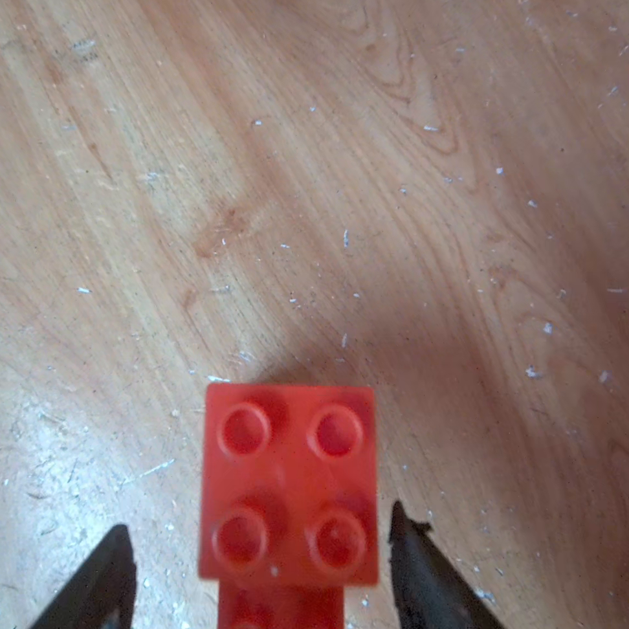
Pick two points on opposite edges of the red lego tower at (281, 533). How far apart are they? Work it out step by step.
Real size ≈ 3.4 cm
Edge pixels: (200, 532), (376, 536)
Size in the image = √((376 - 200)² + (536 - 532)²) = 176 px
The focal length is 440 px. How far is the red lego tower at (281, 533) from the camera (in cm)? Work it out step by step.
Depth = focal length × real size / size in the image = 440 × 3.4 / 176 = 8.5 cm
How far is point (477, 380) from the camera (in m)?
0.17
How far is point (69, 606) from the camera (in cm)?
7.1
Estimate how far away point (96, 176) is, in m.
0.19
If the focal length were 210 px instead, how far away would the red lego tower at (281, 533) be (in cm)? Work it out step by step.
Depth = focal length × real size / size in the image = 210 × 3.4 / 176 = 4.1 cm
